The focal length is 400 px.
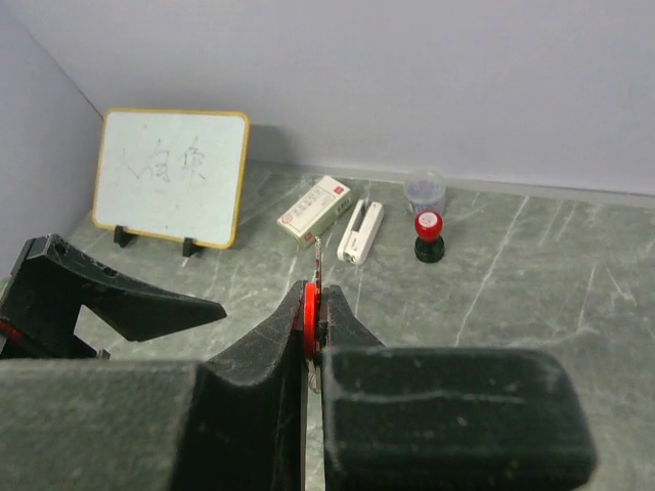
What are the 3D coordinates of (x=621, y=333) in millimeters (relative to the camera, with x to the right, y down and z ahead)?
(328, 104, 455)

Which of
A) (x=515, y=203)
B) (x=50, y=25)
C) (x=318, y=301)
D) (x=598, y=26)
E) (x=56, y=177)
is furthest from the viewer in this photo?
(x=56, y=177)

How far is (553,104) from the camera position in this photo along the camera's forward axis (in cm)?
49.8

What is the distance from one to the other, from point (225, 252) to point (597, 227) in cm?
54.3

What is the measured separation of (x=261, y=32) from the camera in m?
0.542

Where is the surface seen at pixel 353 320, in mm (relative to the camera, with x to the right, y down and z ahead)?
(5, 20, 102)

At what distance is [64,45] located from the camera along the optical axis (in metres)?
0.677

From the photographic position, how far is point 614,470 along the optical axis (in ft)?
1.271

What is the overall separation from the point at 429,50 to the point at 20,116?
0.674 m

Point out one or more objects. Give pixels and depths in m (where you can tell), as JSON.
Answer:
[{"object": "clear cup", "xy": [426, 187]}, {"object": "white stapler", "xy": [360, 232], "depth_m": 0.579}, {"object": "small box", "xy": [315, 208], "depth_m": 0.613}, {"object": "red strap", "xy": [310, 307], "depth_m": 0.112}]

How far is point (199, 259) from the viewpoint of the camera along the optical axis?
653 mm

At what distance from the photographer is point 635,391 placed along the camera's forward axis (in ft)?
1.380

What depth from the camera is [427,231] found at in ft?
1.663

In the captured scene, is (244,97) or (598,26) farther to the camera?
(244,97)

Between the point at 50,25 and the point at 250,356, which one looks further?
the point at 50,25

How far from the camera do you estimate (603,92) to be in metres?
0.466

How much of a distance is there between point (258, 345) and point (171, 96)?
0.733 meters
